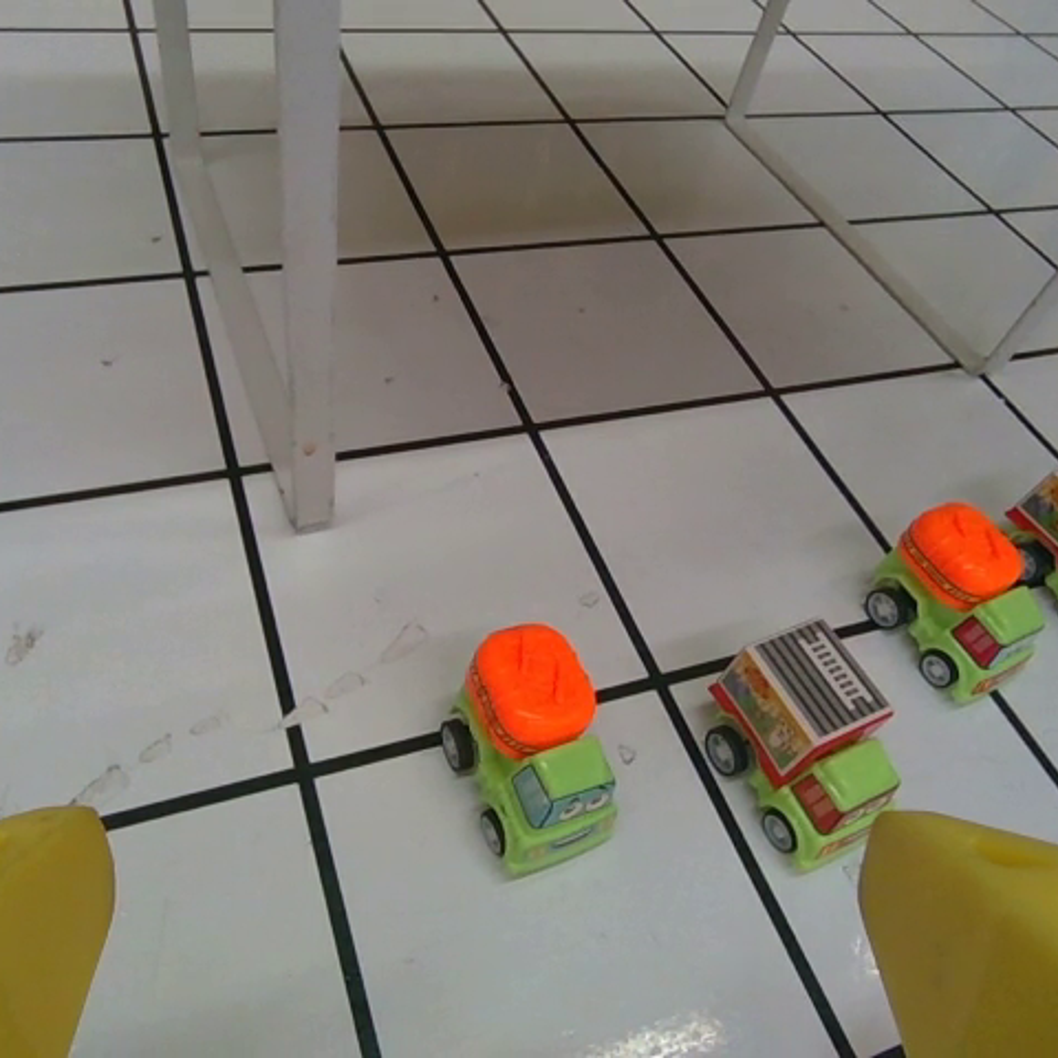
Input: Longest visible extent of the orange-topped vehicle? Round it.
Output: Roughly 0.05 m
Input: Depth estimate for the orange-topped vehicle, please. Round it.
Output: Roughly 0.20 m
Input: I want to know how far the orange-topped vehicle at (x=534, y=752) is from the desk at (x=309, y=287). Round it.
Output: Roughly 0.11 m
